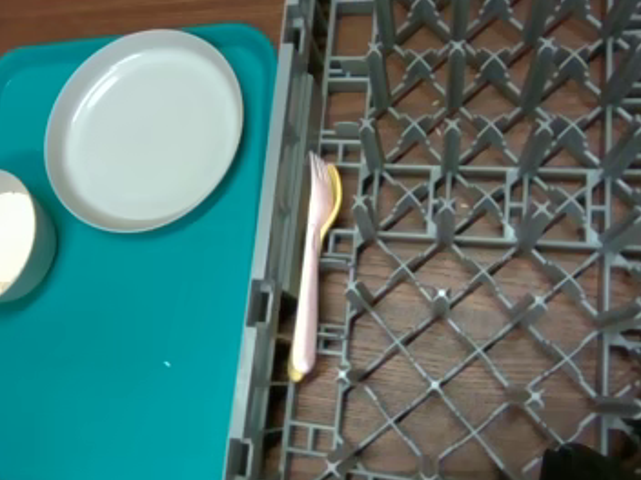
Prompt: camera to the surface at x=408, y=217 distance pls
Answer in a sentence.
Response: It's roughly 44.7cm from the lens.

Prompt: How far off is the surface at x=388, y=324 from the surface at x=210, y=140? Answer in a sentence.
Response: That's roughly 21.4cm.

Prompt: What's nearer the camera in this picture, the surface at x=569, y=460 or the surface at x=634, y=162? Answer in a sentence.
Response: Pretty sure it's the surface at x=569, y=460.

